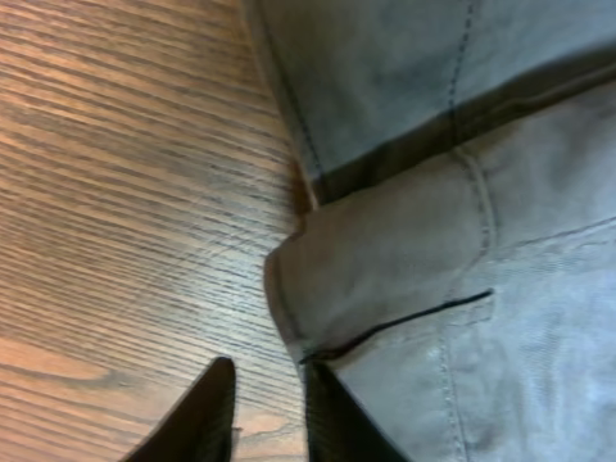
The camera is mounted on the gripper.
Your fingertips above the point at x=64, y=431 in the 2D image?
Yes.
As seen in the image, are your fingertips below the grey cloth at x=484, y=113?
Yes.
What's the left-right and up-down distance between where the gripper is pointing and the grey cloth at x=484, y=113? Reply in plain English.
Before approaching the grey cloth at x=484, y=113, the arm must first move 5.1 cm to the right and 5.4 cm up.
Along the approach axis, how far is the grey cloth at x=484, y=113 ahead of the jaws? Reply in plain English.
The fingertips would draw level with the grey cloth at x=484, y=113 after a forward move of 3.0 cm.
